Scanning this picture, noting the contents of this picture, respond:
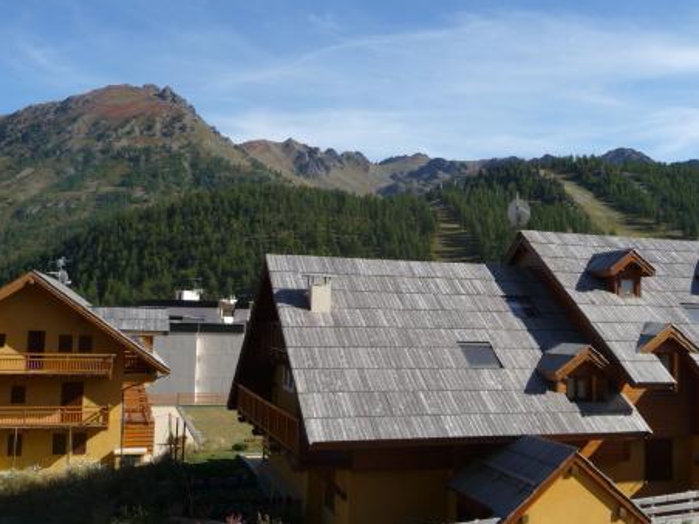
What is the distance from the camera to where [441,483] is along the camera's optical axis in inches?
860

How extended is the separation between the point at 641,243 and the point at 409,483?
15.8m

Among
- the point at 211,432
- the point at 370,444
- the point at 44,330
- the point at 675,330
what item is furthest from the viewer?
the point at 211,432

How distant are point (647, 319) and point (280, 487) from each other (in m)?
14.8

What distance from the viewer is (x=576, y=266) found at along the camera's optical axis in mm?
27842

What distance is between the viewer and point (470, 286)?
27468 millimetres

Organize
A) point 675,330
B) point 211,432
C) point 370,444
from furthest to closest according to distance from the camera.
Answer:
point 211,432
point 675,330
point 370,444

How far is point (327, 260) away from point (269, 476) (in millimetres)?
9634

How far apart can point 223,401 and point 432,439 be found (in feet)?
162

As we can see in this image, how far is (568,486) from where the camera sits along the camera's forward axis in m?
19.3

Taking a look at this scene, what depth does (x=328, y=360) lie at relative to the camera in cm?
2219

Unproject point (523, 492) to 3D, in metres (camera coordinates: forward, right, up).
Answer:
(18.82, 4.39, -5.80)

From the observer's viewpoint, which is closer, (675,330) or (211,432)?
(675,330)

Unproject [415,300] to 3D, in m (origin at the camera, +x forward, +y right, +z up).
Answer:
(26.02, 2.31, -1.35)

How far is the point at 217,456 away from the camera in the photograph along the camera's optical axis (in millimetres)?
37930

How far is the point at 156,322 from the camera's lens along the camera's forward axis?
48299 mm

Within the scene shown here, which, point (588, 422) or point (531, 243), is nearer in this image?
point (588, 422)

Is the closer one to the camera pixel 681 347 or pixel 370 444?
pixel 370 444

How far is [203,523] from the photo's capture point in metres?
20.7

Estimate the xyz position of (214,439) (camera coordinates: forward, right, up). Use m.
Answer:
(43.85, -7.73, -10.20)

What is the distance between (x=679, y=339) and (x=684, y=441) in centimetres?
354

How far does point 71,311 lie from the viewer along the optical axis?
36424 mm

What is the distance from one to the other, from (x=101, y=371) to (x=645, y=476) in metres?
24.2
